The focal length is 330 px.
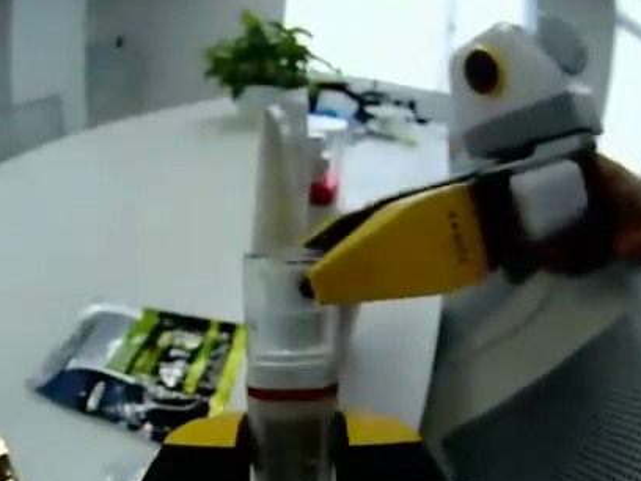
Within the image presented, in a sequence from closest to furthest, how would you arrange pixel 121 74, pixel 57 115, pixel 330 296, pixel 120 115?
pixel 330 296, pixel 57 115, pixel 121 74, pixel 120 115

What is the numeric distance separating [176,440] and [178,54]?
9.478 ft

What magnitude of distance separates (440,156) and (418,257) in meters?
0.955

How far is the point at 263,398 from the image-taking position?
0.086 m

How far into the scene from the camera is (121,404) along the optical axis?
175 millimetres

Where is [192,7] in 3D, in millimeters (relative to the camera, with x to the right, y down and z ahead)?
(-925, -1879, 2020)

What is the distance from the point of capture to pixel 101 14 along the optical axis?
2.083m

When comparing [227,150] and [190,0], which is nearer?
[227,150]

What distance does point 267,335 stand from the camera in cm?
8.8

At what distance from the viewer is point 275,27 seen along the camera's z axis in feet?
3.005

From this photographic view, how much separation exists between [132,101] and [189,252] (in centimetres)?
293.1

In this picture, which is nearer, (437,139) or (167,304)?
(167,304)

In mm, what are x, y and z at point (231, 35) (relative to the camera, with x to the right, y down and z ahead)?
(-610, -1564, 2109)

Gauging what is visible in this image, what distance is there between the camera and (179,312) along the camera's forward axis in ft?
0.875

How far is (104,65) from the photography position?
91.48 inches

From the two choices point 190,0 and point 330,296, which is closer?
point 330,296

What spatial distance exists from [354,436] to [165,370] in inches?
7.03

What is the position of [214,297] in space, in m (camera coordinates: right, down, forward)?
(-0.096, 0.052, 0.289)

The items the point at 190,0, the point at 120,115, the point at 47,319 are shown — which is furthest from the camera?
the point at 120,115

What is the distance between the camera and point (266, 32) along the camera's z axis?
0.886m

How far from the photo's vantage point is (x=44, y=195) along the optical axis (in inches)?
17.60

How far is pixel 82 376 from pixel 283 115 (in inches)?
8.88

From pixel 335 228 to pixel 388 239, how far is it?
0.044 m
